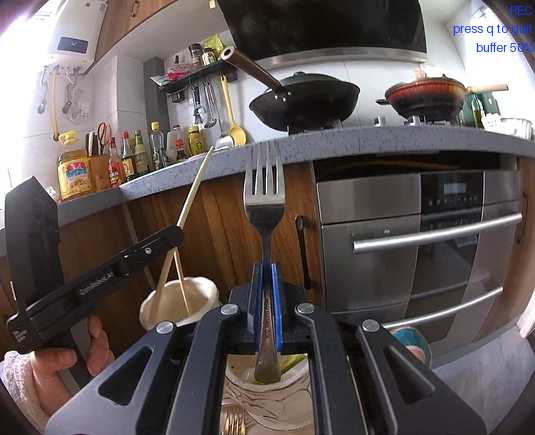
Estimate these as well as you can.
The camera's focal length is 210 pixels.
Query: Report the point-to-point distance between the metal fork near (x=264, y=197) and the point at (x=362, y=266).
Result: 31.9 cm.
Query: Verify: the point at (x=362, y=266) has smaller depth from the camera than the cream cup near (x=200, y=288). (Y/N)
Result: N.
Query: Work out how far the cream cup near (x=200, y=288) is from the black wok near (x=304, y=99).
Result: 48.7 cm.
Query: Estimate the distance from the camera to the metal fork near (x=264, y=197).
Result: 12.9 cm.
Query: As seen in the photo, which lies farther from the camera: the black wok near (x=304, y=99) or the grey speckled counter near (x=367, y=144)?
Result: The black wok.
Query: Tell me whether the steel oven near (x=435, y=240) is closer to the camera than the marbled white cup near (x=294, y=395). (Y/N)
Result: N.
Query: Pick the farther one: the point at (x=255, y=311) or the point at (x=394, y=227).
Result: The point at (x=394, y=227).
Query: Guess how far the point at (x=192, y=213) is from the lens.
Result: 41.3 cm.
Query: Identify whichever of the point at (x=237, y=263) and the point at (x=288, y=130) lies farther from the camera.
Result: The point at (x=288, y=130).
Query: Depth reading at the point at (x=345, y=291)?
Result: 38.7 cm.
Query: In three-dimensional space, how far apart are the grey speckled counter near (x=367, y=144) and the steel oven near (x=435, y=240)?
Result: 20.8 cm.
